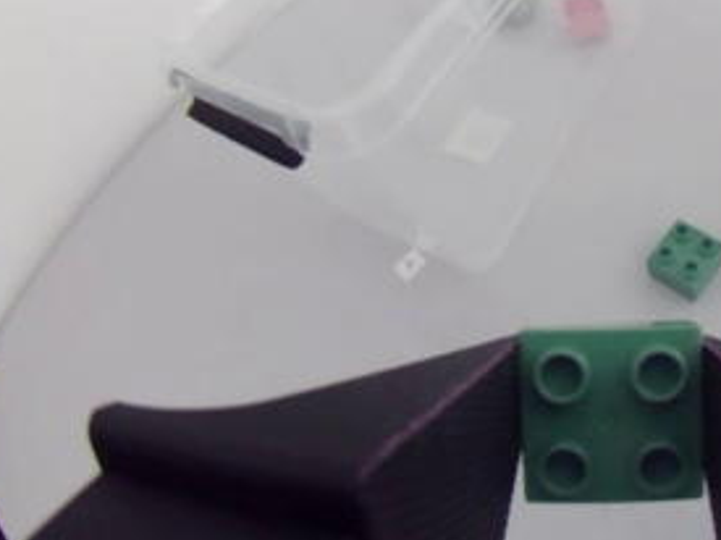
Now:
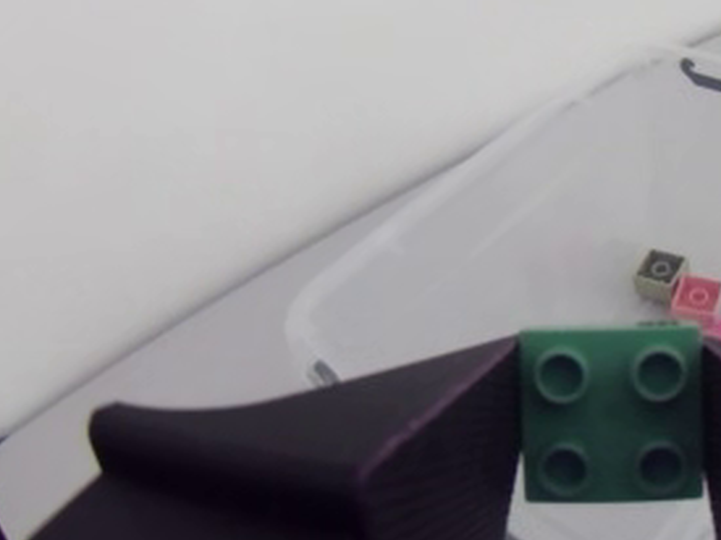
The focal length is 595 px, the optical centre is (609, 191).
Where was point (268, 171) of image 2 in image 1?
[163, 18]
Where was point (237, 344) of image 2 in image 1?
[159, 174]
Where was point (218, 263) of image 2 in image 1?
[136, 114]
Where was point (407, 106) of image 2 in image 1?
out of view
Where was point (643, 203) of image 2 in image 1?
out of view
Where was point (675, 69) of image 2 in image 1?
out of view
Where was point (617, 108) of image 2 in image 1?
out of view
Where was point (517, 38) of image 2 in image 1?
out of view
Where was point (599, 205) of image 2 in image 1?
out of view
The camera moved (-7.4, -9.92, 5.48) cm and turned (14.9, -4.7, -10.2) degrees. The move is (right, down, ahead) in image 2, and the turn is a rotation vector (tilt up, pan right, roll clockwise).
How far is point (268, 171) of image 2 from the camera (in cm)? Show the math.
Same point in image 1: (163, 18)
Lens distortion: too large to triangulate
Depth ≈ 46.3 cm
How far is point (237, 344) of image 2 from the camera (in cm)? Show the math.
Same point in image 1: (159, 174)
Lens distortion: too large to triangulate
Depth ≈ 42.6 cm
